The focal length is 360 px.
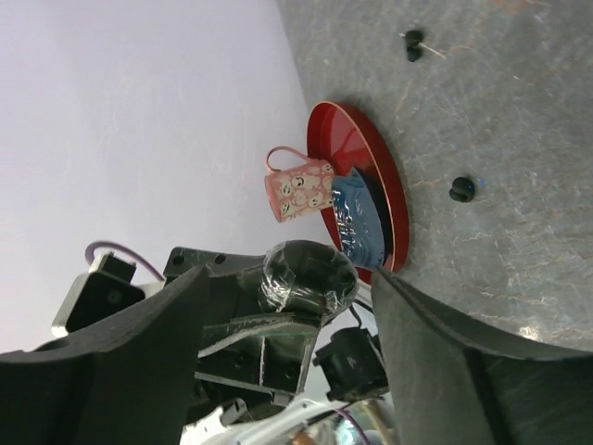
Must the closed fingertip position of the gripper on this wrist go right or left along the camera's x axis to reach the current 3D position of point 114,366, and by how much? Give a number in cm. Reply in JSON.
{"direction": "left", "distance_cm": 3.3}

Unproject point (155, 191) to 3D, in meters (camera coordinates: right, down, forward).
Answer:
(-0.275, -0.063, 0.711)

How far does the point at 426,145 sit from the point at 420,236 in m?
0.12

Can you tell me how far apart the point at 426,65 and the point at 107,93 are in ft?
1.95

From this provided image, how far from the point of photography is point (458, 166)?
0.34 meters

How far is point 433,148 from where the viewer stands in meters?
0.36

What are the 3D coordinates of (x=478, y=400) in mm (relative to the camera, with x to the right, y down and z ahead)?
(33, 31, 64)

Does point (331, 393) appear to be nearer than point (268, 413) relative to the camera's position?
No

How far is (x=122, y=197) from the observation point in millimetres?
699

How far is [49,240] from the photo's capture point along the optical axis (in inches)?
26.55

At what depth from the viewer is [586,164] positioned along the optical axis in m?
0.23

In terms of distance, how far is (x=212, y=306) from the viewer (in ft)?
0.65

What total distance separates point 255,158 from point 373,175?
338 millimetres

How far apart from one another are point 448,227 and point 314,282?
0.29 m

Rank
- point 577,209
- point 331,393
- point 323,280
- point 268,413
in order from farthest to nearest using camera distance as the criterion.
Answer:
1. point 331,393
2. point 268,413
3. point 577,209
4. point 323,280

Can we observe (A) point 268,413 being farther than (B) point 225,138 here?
No

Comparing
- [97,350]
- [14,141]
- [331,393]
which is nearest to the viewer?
[97,350]

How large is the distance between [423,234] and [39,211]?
0.67 m

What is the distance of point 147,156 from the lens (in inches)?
27.69

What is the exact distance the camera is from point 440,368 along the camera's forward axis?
0.08 m

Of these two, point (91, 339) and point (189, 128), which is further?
point (189, 128)

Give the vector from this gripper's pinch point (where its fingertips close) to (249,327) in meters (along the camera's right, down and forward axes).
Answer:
(-0.020, 0.029, 0.024)

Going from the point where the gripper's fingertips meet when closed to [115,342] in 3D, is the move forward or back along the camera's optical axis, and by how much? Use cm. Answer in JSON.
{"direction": "back", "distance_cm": 7.4}

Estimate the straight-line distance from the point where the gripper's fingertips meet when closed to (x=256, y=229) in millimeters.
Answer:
621

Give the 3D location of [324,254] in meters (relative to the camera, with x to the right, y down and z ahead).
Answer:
(0.012, 0.012, 0.140)

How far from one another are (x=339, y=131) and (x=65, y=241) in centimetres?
54.8

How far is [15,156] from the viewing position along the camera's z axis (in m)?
0.65
